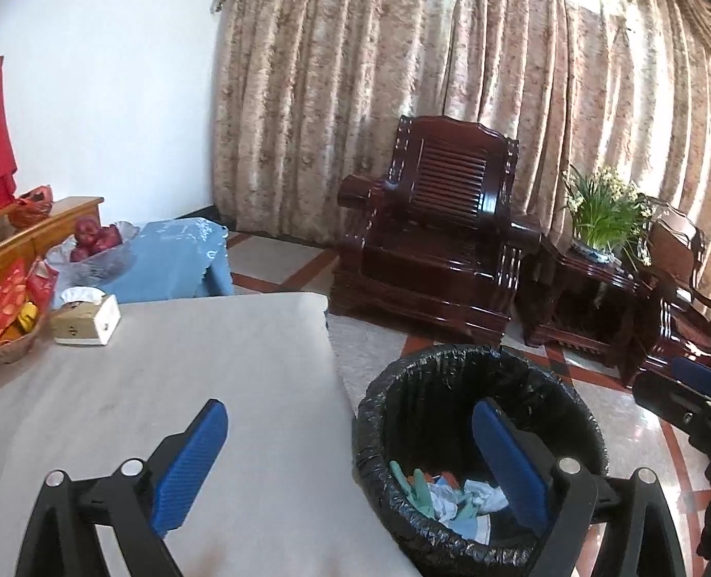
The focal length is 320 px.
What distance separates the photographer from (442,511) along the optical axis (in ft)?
1.287

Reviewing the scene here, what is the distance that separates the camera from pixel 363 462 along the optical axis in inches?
10.89

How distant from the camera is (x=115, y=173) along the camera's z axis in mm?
1468

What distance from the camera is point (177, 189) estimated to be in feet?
6.755

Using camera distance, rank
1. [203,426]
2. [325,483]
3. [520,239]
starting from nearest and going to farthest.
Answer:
[203,426], [325,483], [520,239]

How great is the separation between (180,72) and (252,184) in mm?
1110

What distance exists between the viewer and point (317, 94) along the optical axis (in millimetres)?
1797

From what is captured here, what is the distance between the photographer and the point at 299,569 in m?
0.187

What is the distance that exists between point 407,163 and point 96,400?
173.9 centimetres

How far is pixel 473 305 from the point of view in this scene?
4.031 feet

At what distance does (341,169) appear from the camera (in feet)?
6.507

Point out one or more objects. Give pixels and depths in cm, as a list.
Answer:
- beige cloth (144, 373): 36.3 cm
- plant (602, 219): 109.6 cm
- black bag (458, 373): 44.7 cm
- green glove (422, 498): 39.8 cm
- tissue box (85, 319): 36.4 cm
- dark wooden armchair (432, 255): 130.2 cm

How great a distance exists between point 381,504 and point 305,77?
2283 millimetres

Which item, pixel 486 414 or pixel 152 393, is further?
pixel 152 393

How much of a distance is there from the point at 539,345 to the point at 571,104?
1.444 meters

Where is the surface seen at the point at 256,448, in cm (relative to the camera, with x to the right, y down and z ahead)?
(-10.8, 17.4, 30.0)

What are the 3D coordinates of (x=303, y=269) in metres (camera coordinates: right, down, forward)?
(-0.307, -0.114, 1.855)

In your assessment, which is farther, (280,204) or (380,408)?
(280,204)
